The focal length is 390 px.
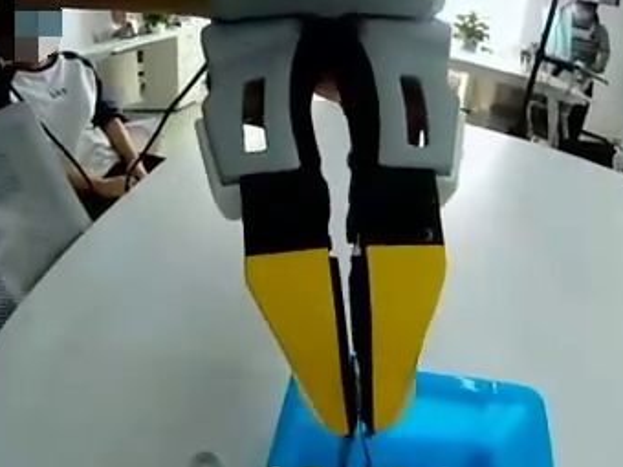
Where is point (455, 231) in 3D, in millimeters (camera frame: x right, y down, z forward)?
(140, -4, 364)

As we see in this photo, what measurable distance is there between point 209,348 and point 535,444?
19.8 centimetres

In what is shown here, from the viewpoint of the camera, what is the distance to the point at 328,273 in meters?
0.091

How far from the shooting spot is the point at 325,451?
177 mm

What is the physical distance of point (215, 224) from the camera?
0.358m

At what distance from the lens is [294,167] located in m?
0.101

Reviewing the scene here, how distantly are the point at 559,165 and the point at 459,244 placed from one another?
40.2cm

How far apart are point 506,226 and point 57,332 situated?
43.4cm

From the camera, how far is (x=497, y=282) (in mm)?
301

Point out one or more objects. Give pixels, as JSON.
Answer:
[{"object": "tweezers", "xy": [358, 445]}]

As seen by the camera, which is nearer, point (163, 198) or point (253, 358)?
point (253, 358)

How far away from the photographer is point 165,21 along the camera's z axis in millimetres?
3156

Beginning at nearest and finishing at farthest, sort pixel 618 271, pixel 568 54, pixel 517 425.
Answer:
pixel 517 425
pixel 618 271
pixel 568 54

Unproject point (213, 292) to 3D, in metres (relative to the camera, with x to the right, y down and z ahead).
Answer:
(-0.074, 0.042, 0.281)

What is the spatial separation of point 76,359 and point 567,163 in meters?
0.763

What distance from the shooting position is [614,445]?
16.6cm

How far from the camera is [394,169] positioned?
0.102 m

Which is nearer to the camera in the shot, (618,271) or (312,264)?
(312,264)
